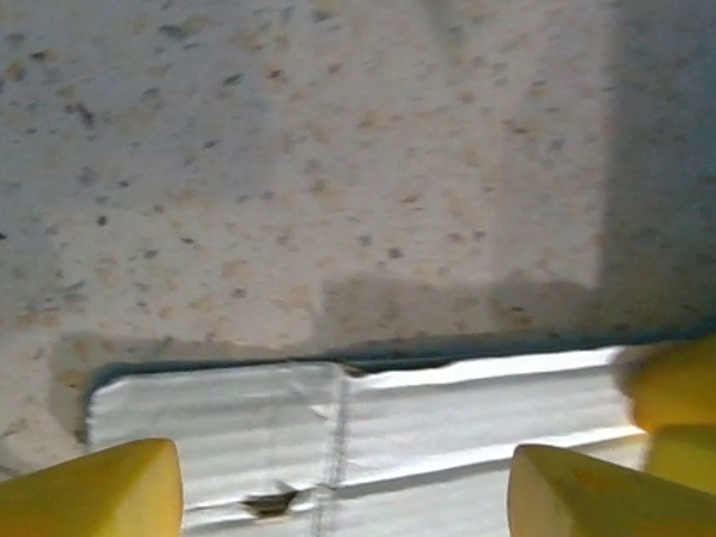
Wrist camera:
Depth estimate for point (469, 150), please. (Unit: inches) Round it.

5 in

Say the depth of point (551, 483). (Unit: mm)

77 mm

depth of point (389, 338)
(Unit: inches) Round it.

6 in

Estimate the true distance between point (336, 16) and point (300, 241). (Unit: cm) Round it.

4 cm

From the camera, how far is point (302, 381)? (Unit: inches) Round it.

5 in

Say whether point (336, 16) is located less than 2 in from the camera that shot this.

no

